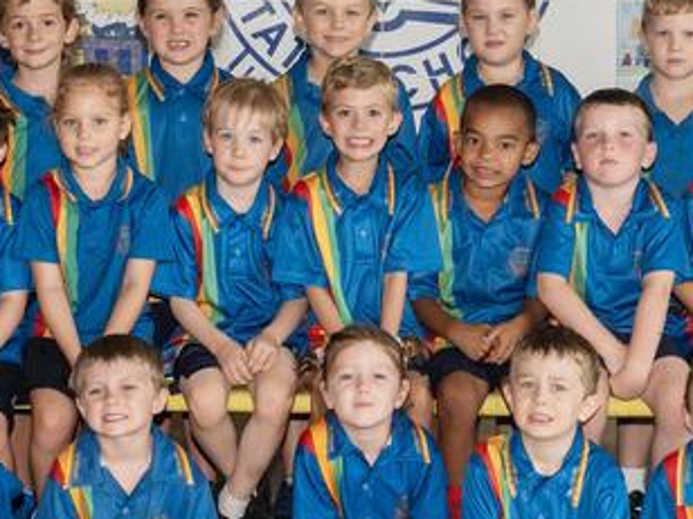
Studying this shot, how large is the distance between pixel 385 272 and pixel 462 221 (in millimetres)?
244

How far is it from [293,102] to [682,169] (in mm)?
982

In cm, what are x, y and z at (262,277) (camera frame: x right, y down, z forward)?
(-19, 4, 401)

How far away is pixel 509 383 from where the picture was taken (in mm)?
3469

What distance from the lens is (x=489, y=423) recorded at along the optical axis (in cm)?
532

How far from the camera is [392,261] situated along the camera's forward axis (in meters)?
3.96

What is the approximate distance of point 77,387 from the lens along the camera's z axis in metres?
3.46

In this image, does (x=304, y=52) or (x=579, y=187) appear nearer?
(x=579, y=187)

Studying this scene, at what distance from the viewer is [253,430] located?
3.82m

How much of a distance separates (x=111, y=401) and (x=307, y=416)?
95cm

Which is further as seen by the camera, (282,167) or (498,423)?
(498,423)

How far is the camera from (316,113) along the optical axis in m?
4.43

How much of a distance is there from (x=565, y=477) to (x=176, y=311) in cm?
103

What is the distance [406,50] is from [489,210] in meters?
1.28

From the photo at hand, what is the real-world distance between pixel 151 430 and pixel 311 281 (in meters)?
0.58

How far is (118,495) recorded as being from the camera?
3.41 metres

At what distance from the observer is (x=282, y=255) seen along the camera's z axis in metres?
3.93

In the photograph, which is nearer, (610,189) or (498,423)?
(610,189)

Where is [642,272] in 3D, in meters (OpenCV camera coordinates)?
(0.66, 0.03, 3.94)

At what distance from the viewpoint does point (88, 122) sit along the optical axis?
3906mm

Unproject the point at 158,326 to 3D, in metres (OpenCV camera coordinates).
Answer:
(-0.43, 0.16, 4.10)
